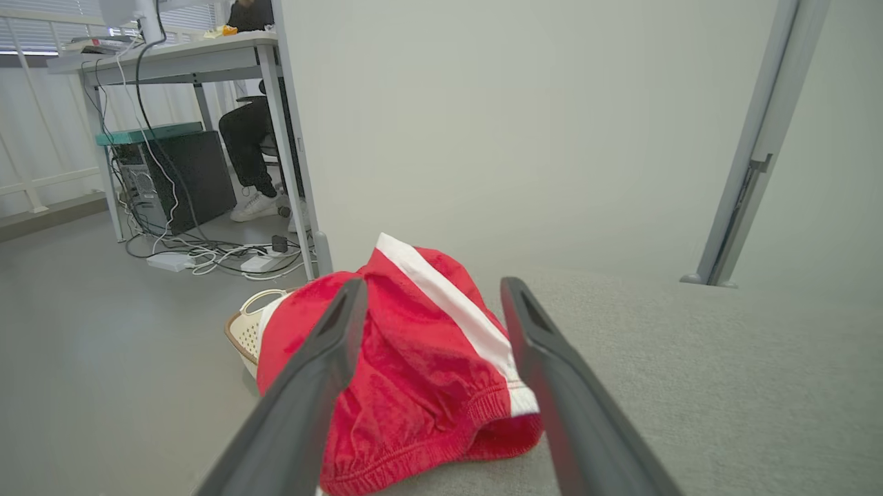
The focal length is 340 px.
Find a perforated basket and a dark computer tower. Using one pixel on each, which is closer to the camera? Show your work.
Perforated basket: pixel (240, 329), depth: about 77.0 cm
Dark computer tower: pixel (194, 152), depth: about 165.3 cm
Depths: 77.0 < 165.3
Closer: perforated basket
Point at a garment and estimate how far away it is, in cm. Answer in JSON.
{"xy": [437, 407], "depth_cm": 20.2}
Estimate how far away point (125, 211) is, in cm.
152.7
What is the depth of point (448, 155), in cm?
78.6
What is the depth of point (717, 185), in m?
0.65
